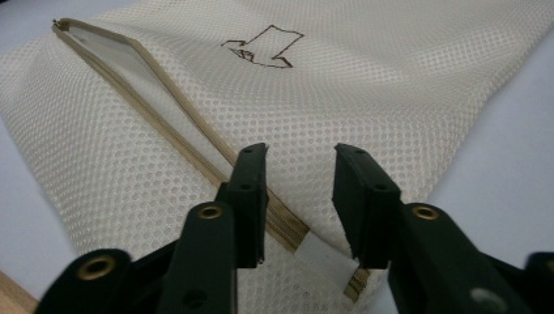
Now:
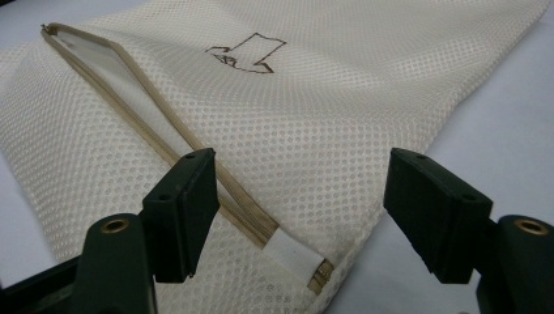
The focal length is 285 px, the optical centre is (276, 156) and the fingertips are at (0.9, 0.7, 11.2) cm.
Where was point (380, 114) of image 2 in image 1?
[410, 111]
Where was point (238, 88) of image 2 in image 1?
[260, 85]
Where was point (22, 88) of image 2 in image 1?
[39, 87]
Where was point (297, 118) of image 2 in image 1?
[325, 117]
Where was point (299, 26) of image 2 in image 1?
[316, 17]
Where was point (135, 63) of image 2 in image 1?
[154, 60]
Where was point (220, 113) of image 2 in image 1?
[245, 112]
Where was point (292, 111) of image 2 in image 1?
[319, 110]
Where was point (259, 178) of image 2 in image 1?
[288, 180]
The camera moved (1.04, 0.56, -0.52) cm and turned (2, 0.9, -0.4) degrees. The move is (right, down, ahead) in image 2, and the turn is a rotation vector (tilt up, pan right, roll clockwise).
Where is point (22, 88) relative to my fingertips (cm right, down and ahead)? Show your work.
In image 1: (39, 87)
Lens distortion: small, but the parallax is too slight for a reliable depth
Depth ≈ 19.1 cm
Right of the camera ≈ -17.2 cm
Down from the camera ≈ -4.6 cm
From the fingertips = (right, down, depth) − fingertips = (-17.2, -4.6, 19.1) − (0.9, 0.7, 11.2) = (-18.1, -5.3, 7.9) cm
Between the fingers? no
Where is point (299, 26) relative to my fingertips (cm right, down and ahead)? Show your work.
In image 1: (316, 17)
Lens distortion: small
Without the rotation = (316, 17) rotated by (-2, -0.9, 0.4) degrees = (312, 30)
Shift in x = 312 − 299 = 13 px
Pixels from centre = 312 − 276 = 36 px
Depth = (focal length × move right − pixels from centre × move ahead) / shift = (285 × 1.04 − 36 × (-0.52)) / 13 = (296.4 − (-18.72)) / 13 = 315.12 / 13 = 24.2 cm
Right of the camera = (x − centre x) × depth / focal length = (299 − 276) × 24.2 / 285 = 2.0 cm
Down from the camera = (y − centre y) × depth / focal length = (26 − 156) × 24.2 / 285 = -11.0 cm
From the fingertips = (right, down, depth) − fingertips = (2.0, -11.0, 24.2) − (0.9, 0.7, 11.2) = (1.1, -11.7, 13.0) cm
Between the fingers? no
